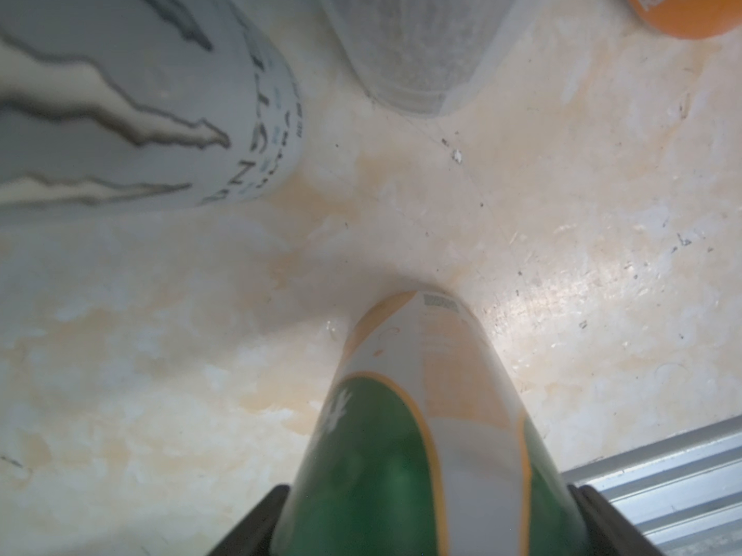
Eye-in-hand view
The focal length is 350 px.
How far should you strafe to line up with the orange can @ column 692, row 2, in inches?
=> Right by 3.2 in.
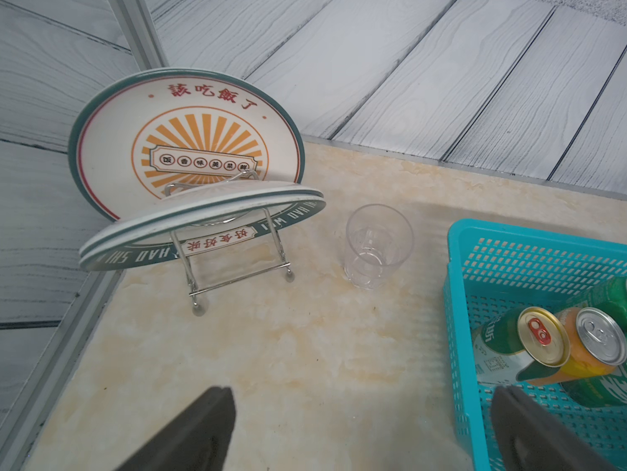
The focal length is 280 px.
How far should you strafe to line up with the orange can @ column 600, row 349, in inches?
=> Right by 9.4 in.
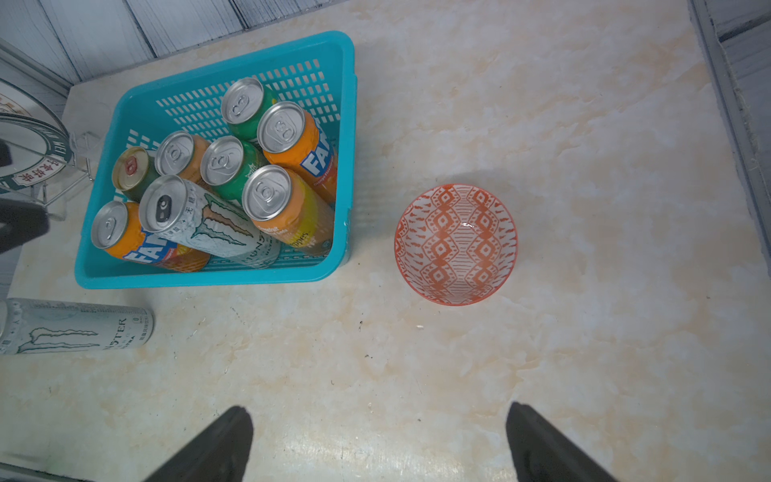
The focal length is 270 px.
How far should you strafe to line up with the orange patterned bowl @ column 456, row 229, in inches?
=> Right by 3.3 in.
